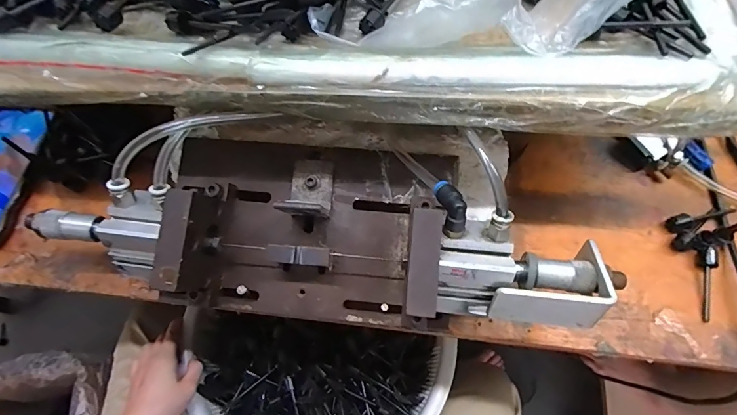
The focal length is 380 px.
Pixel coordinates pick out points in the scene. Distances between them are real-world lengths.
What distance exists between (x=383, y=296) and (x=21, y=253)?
0.353m

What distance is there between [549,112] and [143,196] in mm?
298

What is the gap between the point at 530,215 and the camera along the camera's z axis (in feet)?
1.208

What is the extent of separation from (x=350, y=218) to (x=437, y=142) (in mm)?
106

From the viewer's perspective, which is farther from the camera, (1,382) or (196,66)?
(1,382)

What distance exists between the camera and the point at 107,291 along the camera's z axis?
0.359m

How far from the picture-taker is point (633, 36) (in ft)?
0.879

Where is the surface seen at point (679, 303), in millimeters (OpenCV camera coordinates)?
(268, 82, 330)

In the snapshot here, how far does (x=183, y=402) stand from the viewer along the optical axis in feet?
1.453

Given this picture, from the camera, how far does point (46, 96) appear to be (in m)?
0.278

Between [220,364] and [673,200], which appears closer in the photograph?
[673,200]

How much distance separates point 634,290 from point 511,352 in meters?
0.672

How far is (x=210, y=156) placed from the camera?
356 mm

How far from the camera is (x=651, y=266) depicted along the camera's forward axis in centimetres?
34.5

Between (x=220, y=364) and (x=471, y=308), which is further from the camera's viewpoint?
(x=220, y=364)

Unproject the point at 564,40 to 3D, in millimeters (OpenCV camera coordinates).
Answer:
(120, -102, 235)

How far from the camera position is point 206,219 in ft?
0.982

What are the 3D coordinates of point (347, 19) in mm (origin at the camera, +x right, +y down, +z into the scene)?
(-16, -143, 292)

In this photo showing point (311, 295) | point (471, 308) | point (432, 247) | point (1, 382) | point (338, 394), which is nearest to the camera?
point (432, 247)

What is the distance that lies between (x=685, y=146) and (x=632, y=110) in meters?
0.181

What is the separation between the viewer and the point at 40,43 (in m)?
0.275

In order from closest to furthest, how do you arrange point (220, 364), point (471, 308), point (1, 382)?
point (471, 308)
point (220, 364)
point (1, 382)

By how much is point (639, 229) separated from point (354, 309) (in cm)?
27.7
